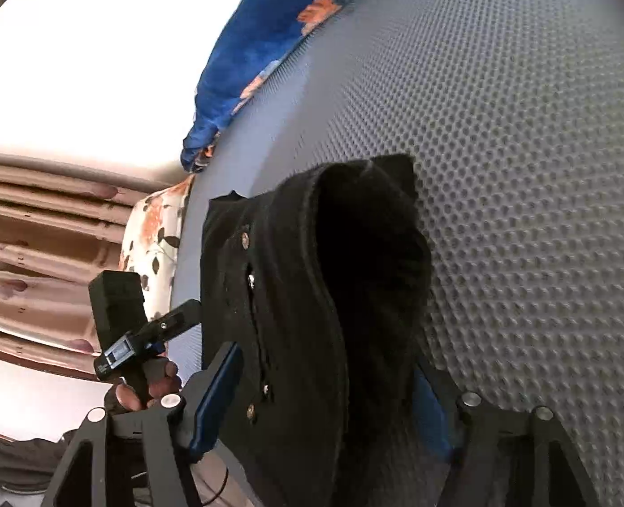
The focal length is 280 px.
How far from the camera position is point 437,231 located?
113 millimetres

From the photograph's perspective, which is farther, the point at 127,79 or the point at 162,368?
the point at 127,79

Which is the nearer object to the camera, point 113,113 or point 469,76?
point 469,76

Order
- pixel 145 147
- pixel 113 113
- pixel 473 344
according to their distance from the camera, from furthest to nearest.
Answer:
pixel 145 147 → pixel 113 113 → pixel 473 344

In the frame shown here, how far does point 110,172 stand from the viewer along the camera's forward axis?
96.0cm

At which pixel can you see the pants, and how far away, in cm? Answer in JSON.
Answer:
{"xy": [319, 305], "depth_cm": 7.4}

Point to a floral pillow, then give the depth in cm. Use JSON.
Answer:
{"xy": [153, 229], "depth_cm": 79.9}

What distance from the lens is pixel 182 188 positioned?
2.630 feet

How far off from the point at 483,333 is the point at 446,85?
12.4 centimetres

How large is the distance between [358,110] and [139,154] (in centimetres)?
98.1

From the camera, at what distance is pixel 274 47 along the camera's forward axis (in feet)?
1.01

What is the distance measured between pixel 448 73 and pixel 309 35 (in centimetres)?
28.0

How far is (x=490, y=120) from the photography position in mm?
94

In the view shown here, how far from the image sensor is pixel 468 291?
0.10m

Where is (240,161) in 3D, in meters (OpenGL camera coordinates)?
(-0.108, 0.140, -0.393)

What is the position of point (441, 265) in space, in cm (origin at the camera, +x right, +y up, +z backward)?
(5.4, -0.4, -10.7)

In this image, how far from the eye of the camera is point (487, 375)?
7.8 cm

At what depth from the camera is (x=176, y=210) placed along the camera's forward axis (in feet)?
2.58

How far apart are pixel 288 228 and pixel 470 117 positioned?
0.334 ft
